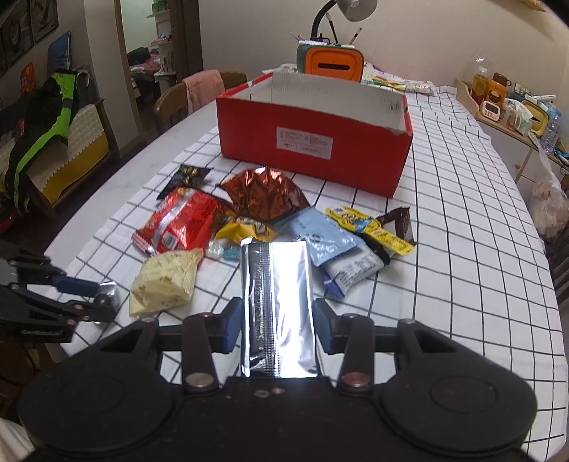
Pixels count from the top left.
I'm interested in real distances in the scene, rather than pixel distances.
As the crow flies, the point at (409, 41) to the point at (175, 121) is 1016mm.
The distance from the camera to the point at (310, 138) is 338mm.
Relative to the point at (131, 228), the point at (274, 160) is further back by 76mm.
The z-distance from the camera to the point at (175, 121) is 759mm.
